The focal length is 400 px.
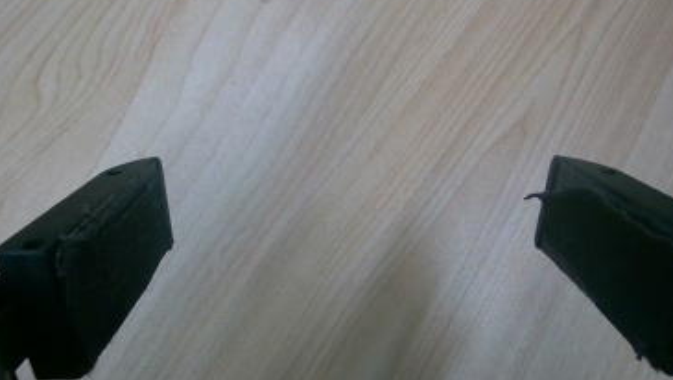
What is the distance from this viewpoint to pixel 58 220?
63 millimetres

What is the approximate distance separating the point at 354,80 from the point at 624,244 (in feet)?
0.346

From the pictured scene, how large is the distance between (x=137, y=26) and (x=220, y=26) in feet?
0.109

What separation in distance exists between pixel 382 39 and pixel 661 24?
0.380 feet

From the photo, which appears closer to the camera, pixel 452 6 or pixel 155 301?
pixel 155 301

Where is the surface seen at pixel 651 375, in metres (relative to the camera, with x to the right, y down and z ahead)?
(0.099, 0.058, 0.130)

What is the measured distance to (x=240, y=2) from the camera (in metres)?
0.159

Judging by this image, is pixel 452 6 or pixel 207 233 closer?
pixel 207 233

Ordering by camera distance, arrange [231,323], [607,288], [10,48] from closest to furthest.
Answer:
[607,288] < [231,323] < [10,48]

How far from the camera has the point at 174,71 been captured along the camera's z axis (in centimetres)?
15.0

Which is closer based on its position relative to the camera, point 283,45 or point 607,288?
point 607,288

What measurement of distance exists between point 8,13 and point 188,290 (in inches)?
5.34

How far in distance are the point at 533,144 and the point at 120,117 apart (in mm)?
152

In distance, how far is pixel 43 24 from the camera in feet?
0.499

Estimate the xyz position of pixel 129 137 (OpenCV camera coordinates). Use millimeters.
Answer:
(-75, -19, 142)

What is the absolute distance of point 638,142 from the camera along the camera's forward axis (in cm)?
15.1

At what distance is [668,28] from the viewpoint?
166 mm

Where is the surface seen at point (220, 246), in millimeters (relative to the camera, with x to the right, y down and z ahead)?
(-39, 19, 133)

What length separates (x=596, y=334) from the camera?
0.132 m

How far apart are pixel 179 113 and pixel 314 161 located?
0.175 feet

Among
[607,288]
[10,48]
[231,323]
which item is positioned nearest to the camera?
[607,288]

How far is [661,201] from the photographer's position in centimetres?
7.1

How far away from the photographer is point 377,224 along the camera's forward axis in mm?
138
